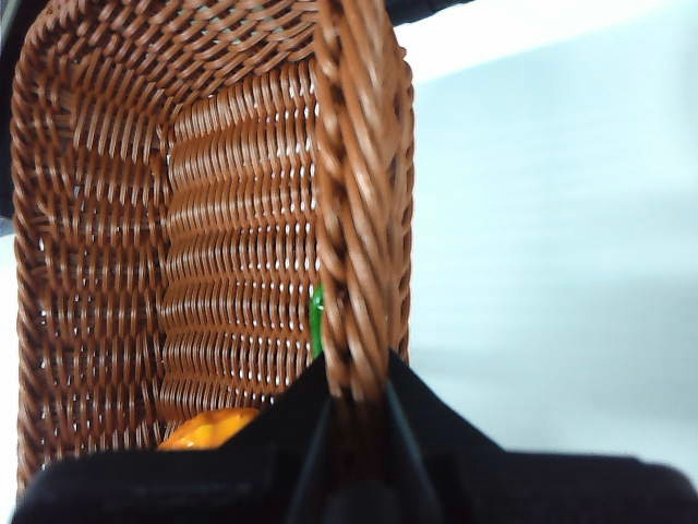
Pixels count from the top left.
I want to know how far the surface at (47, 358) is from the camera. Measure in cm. 22.1 centimetres
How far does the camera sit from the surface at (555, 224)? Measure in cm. 28.2 centimetres
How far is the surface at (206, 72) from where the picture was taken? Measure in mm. 230 millimetres
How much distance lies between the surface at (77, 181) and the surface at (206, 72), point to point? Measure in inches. 3.3 inches
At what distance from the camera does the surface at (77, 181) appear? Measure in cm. 24.1 centimetres
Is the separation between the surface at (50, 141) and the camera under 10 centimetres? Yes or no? No
